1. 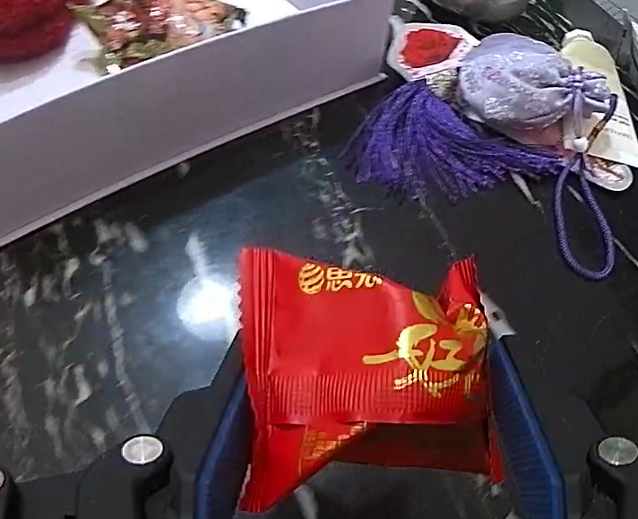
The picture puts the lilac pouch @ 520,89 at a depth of 24.1 centimeters.
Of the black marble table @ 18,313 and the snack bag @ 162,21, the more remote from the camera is the snack bag.
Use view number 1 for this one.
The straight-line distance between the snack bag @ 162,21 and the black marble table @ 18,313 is 15.0 centimeters.
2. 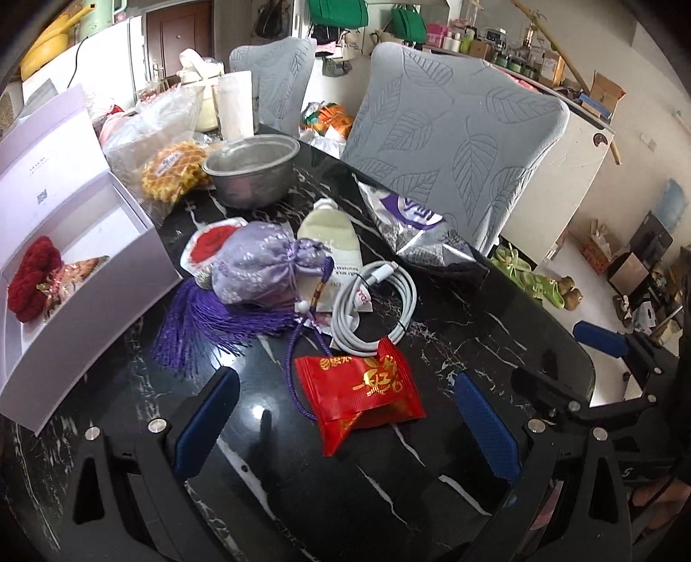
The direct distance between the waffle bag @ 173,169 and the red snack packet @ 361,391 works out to 28.8 centimeters.
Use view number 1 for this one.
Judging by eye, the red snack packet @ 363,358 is 9.8 centimeters from the camera.
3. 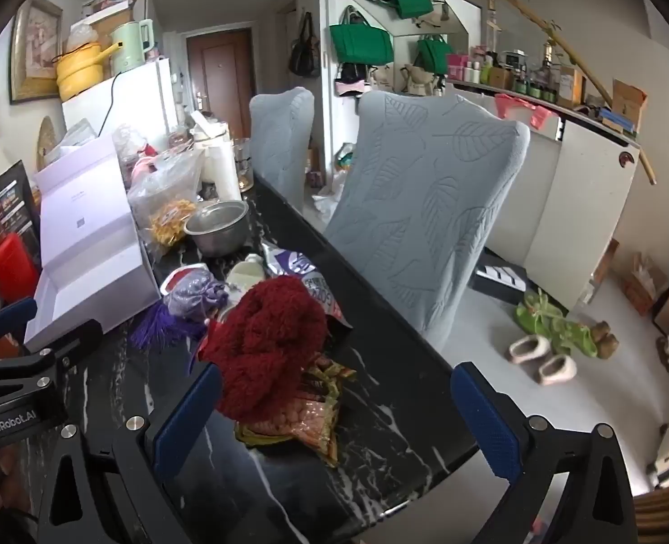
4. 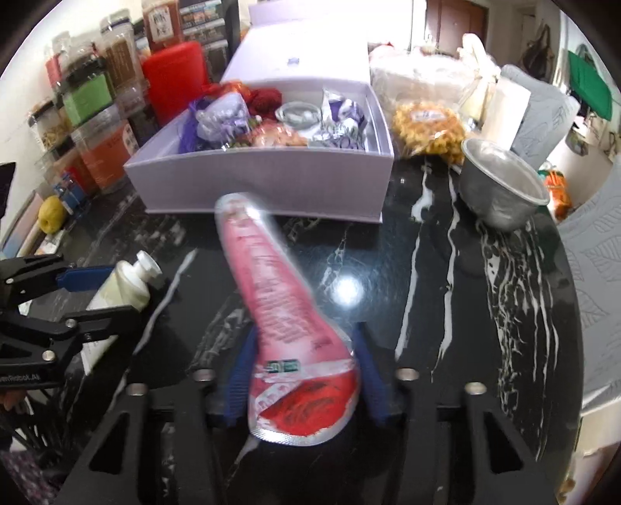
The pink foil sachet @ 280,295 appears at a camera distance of 12.0 centimeters.
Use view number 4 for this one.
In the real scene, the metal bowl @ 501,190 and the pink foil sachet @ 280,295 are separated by 17.7 centimeters, point to point.
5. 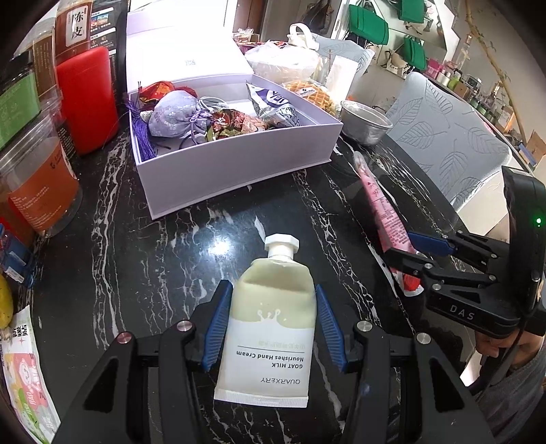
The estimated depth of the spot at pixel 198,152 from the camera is 14.4 centimeters.
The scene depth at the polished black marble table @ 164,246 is 15.2 centimeters.
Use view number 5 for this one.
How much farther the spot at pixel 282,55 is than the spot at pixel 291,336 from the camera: 19.7 centimeters.
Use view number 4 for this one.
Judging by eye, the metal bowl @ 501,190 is 13.0 centimeters from the camera.
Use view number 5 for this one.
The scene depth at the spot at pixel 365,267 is 17.3 centimeters.
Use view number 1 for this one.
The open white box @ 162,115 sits 22.1 centimeters from the camera.
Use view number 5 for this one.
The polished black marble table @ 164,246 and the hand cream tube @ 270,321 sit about 10.5 centimeters from each other.
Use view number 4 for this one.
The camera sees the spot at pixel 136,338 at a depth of 12.9 centimeters.
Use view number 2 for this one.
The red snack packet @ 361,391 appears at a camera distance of 11.8 centimeters.
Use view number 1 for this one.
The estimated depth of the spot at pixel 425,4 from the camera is 34.9 centimeters.
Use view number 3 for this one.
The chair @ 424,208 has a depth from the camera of 50.1 centimeters.
